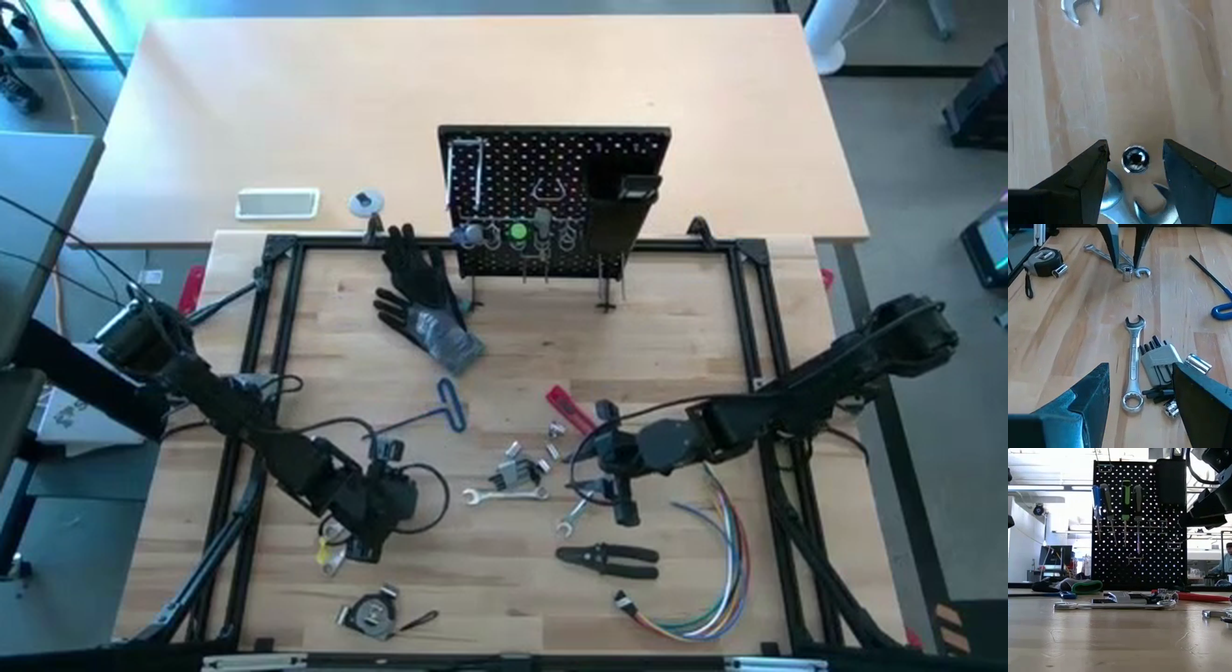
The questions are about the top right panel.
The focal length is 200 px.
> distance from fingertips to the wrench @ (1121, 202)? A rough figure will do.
4 cm.
